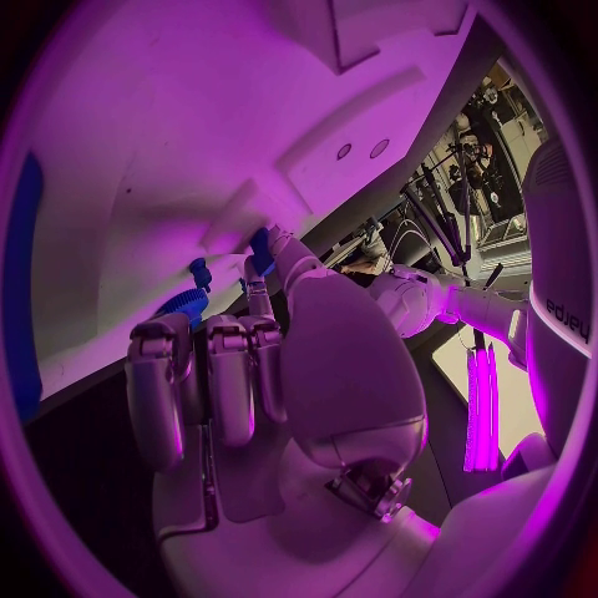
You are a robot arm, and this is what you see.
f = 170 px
From the camera, how far is the surface at column 429, row 206?
593 millimetres.
Which is the far one, the surface at column 246, row 185 or the surface at column 373, row 148?
The surface at column 373, row 148.
How far off is the surface at column 282, row 183 from whoever took this picture?
104 millimetres.
Compare the surface at column 391, row 138 with the surface at column 234, row 292: which one is closer to the camera?
The surface at column 391, row 138.
Tell me the distance from the viewpoint to the surface at column 183, row 218.
73 millimetres.
I need the actual distance from the surface at column 183, row 218 to the surface at column 373, row 148, not the on-screen one.
149 millimetres.
